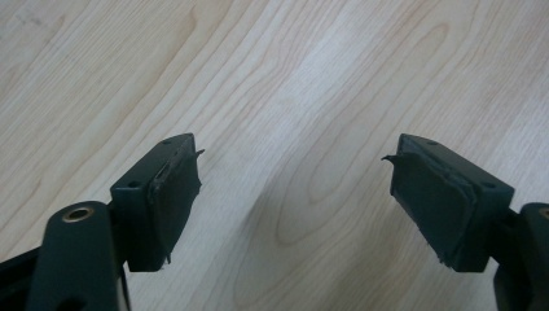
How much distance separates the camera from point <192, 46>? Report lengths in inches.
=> 6.4 in
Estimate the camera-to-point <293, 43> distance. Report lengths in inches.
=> 5.9 in
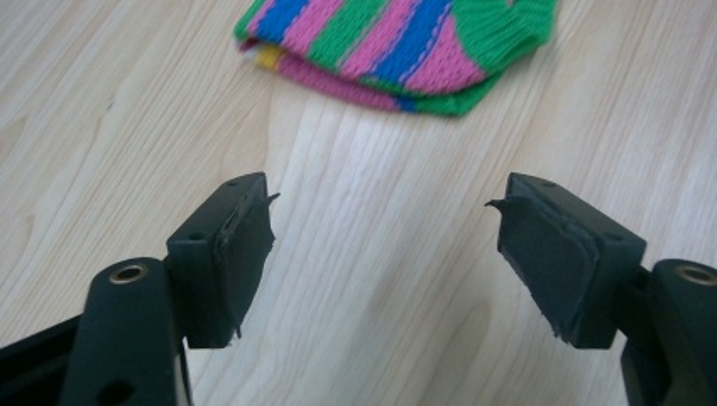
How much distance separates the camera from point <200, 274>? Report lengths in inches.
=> 2.9 in
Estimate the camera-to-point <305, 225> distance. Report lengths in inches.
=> 6.1 in
